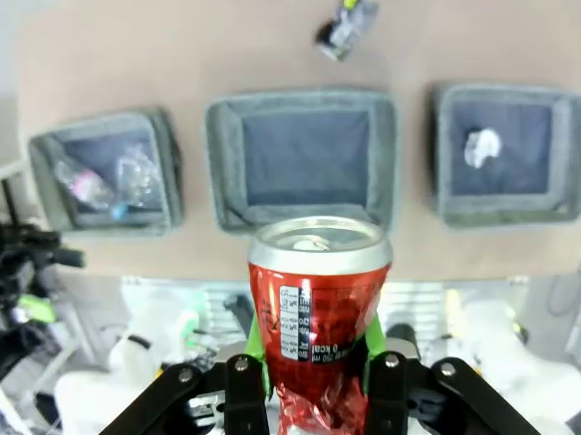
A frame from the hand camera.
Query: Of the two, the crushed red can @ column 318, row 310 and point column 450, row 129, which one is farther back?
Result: Point column 450, row 129
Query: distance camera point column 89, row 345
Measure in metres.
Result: 2.045m
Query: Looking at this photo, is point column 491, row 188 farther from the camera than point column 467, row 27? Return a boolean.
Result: True
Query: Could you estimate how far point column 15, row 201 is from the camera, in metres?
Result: 1.689m
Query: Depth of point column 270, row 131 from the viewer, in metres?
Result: 0.589m
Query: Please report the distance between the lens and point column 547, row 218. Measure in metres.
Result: 0.526m
